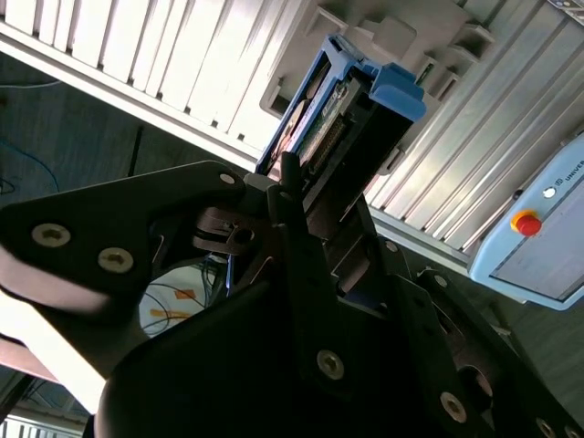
[request] Out of the surface at (x=221, y=15) and the pale blue teach pendant near (x=538, y=238), which one is the farther away?
[reply] My answer is the pale blue teach pendant near (x=538, y=238).
[request] How far off is the disk near (x=351, y=119) from whoever took this picture? Use meters.
[reply] Its depth is about 0.13 meters.
[request] Which is the closer of the two, the surface at (x=200, y=130) or the surface at (x=454, y=303)?
[reply] The surface at (x=454, y=303), I think.
[request] depth from camera for the surface at (x=490, y=373)
Use meters.
[reply] About 0.10 meters from the camera.
[request] How far is the disk near (x=351, y=119) away from the pale blue teach pendant near (x=538, y=238)? Use meters.
[reply] ~0.54 meters
[request] which of the surface at (x=481, y=76) and the surface at (x=500, y=383) does the camera see from farther away
[reply] I'd go with the surface at (x=481, y=76).
